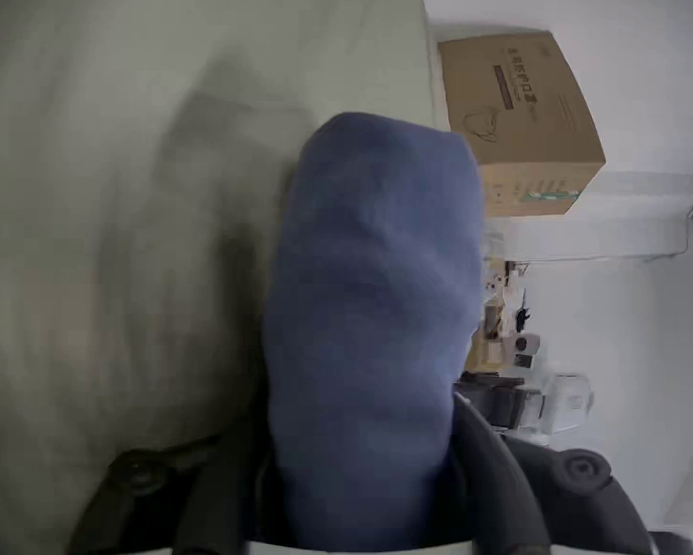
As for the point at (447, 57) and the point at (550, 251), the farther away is the point at (550, 251).
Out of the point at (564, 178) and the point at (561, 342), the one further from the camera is the point at (561, 342).
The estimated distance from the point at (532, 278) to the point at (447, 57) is 86.2 inches.
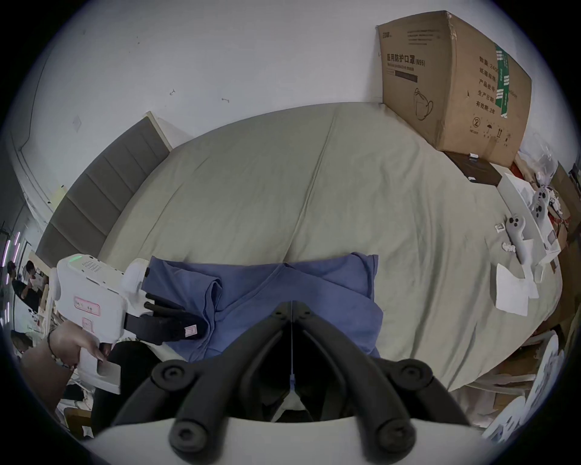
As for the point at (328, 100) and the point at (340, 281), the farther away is the point at (328, 100).
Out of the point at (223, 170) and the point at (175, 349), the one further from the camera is the point at (223, 170).
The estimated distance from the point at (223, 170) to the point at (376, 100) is 37.3 inches.
